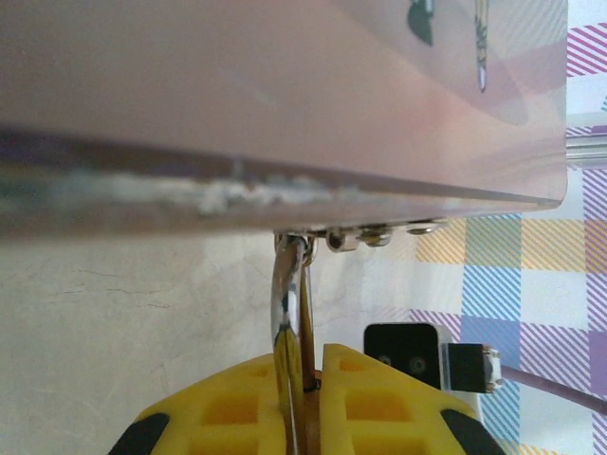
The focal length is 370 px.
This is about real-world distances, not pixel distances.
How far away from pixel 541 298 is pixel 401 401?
0.646m

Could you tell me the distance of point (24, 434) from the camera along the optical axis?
0.105 m

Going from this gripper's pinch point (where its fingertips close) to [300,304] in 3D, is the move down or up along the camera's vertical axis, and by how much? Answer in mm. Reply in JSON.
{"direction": "up", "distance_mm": 21}

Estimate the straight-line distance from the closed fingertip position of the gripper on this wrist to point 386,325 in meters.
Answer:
0.116

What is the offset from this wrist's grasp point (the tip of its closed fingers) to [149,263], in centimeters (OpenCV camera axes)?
(-5.8, -2.2, 4.9)

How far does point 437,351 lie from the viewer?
0.605 ft

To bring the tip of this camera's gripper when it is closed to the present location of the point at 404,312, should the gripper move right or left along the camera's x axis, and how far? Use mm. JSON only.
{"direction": "right", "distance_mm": 162}

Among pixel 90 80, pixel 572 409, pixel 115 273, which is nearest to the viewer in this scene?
pixel 90 80

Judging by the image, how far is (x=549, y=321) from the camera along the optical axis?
1.884 feet

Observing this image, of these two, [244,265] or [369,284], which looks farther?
[369,284]

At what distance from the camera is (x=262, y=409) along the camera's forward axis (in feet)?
0.210

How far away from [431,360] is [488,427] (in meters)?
0.500

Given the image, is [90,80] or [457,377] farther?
[457,377]

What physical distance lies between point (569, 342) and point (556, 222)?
193mm

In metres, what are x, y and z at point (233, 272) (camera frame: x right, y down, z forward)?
(-0.033, 0.022, 0.189)

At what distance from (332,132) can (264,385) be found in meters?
0.049

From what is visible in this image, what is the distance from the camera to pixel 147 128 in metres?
0.037

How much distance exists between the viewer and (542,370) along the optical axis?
21.96 inches

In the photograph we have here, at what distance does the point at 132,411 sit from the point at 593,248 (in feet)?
2.264

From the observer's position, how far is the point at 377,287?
0.431 meters

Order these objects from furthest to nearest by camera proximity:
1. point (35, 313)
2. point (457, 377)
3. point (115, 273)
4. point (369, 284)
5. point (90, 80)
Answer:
1. point (369, 284)
2. point (457, 377)
3. point (115, 273)
4. point (35, 313)
5. point (90, 80)

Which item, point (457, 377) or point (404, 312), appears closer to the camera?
point (457, 377)

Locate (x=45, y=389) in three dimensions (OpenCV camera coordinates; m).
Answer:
(-0.075, 0.048, 0.109)

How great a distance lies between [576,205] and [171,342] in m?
0.692

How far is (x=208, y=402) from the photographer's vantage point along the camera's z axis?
0.066 metres

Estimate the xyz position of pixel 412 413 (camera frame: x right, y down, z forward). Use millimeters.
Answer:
(19, 31, 61)

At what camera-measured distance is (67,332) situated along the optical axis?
115 mm
